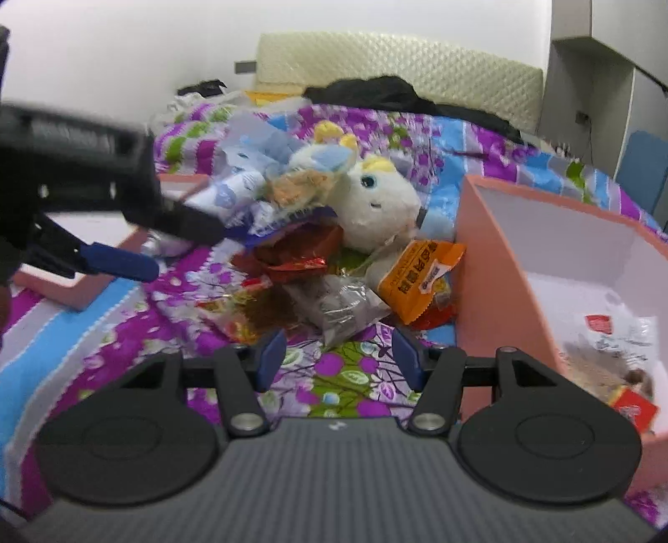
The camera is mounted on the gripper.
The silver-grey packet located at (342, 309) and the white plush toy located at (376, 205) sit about 131 mm from each other.
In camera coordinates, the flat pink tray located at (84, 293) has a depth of 247 mm.
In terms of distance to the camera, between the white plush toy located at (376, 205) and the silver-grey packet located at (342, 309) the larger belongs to the white plush toy.
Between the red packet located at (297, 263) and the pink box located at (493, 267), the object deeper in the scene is the red packet.
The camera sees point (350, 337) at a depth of 268 mm.
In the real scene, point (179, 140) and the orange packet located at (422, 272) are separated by 708 mm, point to point.
